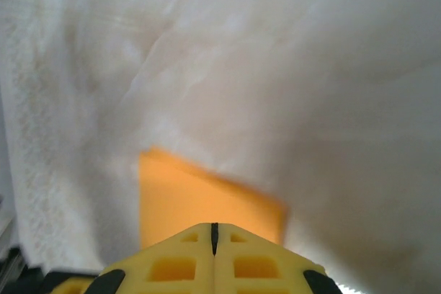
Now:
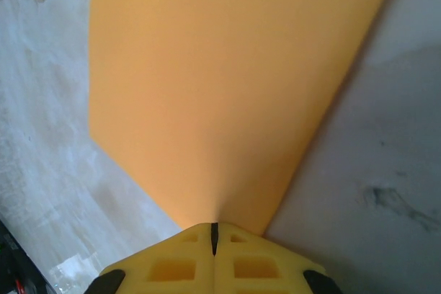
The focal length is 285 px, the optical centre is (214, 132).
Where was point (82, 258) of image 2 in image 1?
out of view
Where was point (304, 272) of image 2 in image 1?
on the gripper
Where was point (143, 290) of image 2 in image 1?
on the gripper
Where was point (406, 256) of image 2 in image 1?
out of view
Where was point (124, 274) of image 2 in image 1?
on the gripper
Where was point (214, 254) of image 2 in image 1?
on the gripper
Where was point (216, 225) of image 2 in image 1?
on the gripper
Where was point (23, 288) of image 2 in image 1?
out of view
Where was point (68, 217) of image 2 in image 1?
out of view
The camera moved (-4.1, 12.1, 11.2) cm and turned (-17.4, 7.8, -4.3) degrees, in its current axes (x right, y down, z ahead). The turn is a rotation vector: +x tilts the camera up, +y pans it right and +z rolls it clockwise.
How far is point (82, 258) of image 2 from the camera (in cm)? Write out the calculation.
In image 1: out of view, so can't triangulate
Depth ≈ 20.3 cm
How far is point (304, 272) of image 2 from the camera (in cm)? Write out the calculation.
In image 1: it moves with the camera, so can't triangulate
Depth ≈ 6.2 cm
